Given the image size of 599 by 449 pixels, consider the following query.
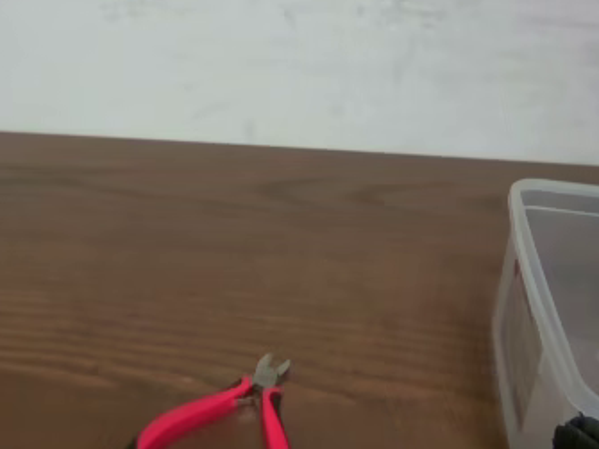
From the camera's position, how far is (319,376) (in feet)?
1.097

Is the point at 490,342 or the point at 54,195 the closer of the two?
the point at 490,342

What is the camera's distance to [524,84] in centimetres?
56.7

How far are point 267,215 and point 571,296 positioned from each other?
23.7 cm

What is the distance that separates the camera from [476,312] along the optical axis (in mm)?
397

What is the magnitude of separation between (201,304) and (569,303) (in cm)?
23.7

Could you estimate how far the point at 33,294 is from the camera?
37.8 cm

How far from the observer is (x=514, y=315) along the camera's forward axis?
302 millimetres

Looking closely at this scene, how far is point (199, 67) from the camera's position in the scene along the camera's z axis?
0.566 metres

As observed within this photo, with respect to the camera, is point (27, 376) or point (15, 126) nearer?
point (27, 376)

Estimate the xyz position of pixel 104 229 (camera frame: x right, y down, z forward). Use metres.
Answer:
(-0.154, 0.004, 0.453)

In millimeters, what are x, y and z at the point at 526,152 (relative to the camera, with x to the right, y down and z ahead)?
(232, -73, 606)

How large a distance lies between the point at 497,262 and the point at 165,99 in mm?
353

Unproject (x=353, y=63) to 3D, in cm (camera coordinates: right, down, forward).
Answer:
(5.0, -15.3, 56.0)

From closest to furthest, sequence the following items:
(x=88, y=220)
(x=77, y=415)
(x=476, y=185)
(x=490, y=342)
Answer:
(x=77, y=415), (x=490, y=342), (x=88, y=220), (x=476, y=185)

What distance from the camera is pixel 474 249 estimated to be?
0.466 m

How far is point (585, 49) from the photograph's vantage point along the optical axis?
1.800 ft

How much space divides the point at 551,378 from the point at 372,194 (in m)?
0.322

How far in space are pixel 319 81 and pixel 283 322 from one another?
0.931 feet

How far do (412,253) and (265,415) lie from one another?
0.204m

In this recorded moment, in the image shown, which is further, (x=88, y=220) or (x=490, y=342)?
(x=88, y=220)

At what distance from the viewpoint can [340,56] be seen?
55.7 cm

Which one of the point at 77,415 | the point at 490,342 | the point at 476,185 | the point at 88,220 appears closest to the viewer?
the point at 77,415
